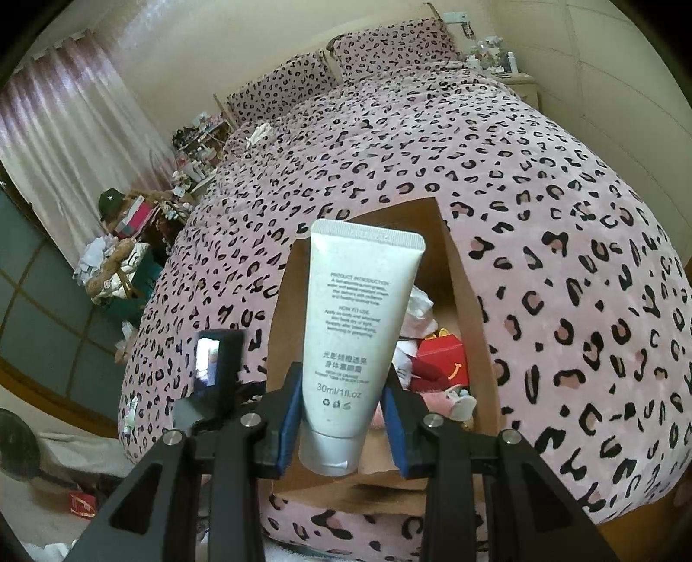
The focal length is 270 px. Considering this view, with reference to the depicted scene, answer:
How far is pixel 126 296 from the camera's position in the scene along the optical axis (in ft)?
3.304

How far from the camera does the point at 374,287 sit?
0.310ft

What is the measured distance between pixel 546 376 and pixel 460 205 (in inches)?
11.32

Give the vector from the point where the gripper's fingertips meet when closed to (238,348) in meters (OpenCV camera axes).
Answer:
(-0.097, 0.010, 0.104)

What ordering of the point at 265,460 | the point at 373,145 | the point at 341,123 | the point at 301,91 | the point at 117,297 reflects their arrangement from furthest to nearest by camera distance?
the point at 301,91
the point at 117,297
the point at 341,123
the point at 373,145
the point at 265,460

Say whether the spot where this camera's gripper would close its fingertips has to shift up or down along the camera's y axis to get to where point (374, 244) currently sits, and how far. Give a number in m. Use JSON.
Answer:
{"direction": "up", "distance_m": 0.056}

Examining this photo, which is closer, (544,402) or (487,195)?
(544,402)

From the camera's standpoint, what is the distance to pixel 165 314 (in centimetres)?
63.7

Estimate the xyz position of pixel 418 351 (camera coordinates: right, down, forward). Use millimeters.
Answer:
(87, 59, 284)

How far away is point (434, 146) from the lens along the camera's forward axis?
515 mm

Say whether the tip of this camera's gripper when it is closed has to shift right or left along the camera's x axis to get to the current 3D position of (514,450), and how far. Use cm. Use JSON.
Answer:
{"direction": "right", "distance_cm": 5.2}

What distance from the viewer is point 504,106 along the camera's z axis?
0.517m

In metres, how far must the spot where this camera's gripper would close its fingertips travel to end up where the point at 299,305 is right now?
0.136

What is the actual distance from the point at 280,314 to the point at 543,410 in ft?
0.987

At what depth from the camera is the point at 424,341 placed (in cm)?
28.8

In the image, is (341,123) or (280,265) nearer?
(280,265)

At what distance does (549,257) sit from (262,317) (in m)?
0.469

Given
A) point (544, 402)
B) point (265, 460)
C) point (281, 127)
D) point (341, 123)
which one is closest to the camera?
point (265, 460)

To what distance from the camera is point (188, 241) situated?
837mm

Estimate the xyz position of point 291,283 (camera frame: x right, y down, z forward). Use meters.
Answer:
(-0.047, -0.014, 0.253)

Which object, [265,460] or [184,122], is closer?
[265,460]

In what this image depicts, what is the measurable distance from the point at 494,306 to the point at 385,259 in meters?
0.265

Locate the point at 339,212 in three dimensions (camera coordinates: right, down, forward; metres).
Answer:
(-0.002, -0.172, 0.513)

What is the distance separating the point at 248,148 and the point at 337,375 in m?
1.490

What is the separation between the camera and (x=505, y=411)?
23.2 centimetres

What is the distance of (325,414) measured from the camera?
0.319 ft

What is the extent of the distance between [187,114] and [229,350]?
224.4 centimetres
